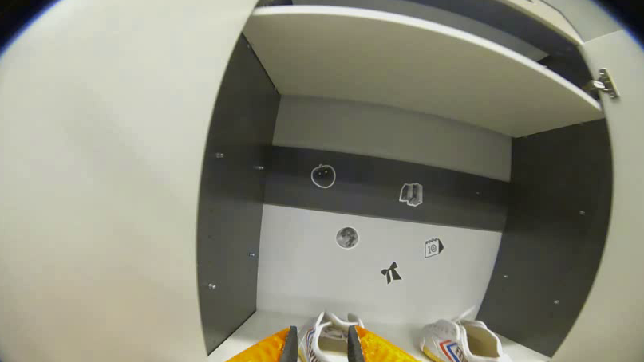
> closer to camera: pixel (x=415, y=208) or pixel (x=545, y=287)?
Pixel (x=545, y=287).
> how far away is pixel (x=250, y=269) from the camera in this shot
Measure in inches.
15.2 inches.
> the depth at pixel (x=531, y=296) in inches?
10.2 inches.
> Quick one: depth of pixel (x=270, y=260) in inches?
17.2 inches.
